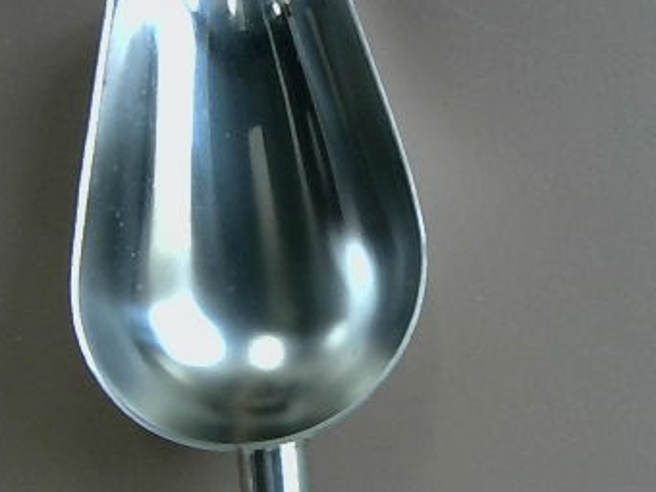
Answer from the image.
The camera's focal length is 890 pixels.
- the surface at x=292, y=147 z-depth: 26.5cm
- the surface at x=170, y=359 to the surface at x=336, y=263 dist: 5.4cm
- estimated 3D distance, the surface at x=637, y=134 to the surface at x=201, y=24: 13.5cm
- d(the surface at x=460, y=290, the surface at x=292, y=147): 6.6cm
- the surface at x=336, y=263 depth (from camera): 26.0cm
